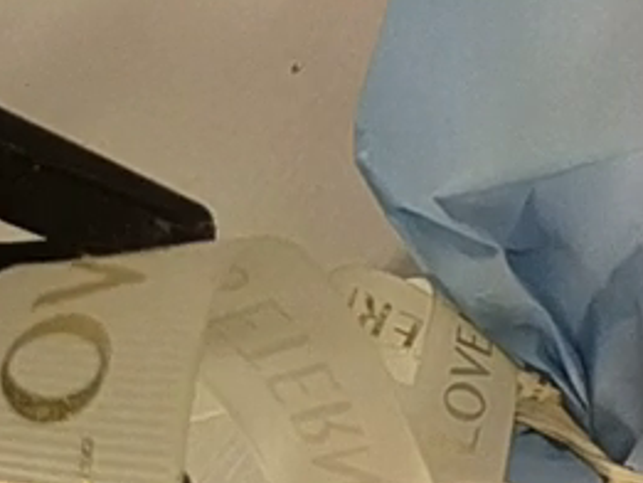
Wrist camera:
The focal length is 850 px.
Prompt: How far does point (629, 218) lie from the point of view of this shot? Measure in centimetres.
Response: Roughly 18.1 centimetres.

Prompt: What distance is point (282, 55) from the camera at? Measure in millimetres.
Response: Roughly 296 millimetres.

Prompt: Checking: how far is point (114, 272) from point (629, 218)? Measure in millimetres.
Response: Roughly 134 millimetres.

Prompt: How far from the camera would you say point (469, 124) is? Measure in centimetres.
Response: Roughly 17.3 centimetres.

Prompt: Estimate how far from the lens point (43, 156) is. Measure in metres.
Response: Roughly 0.095 metres.

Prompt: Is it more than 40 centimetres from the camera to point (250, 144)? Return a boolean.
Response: False

